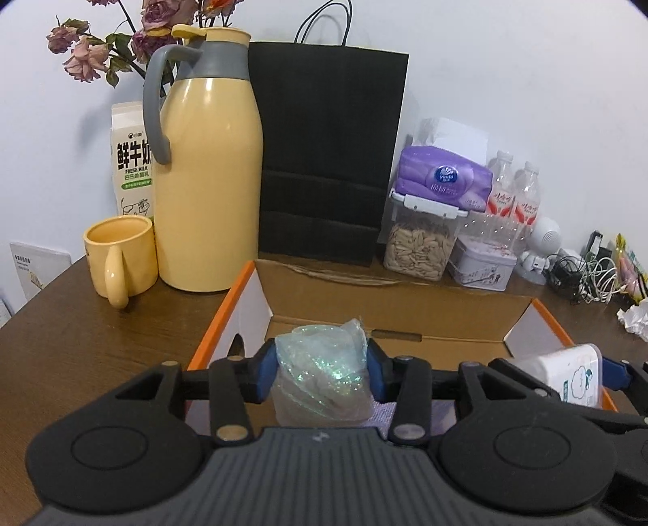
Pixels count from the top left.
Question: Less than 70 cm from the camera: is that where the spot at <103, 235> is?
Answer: Yes.

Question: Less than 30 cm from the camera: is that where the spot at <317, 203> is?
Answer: No.

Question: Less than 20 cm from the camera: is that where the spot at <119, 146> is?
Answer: No.

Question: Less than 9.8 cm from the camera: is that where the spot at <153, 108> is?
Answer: No.

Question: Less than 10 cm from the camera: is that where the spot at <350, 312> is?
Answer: No.

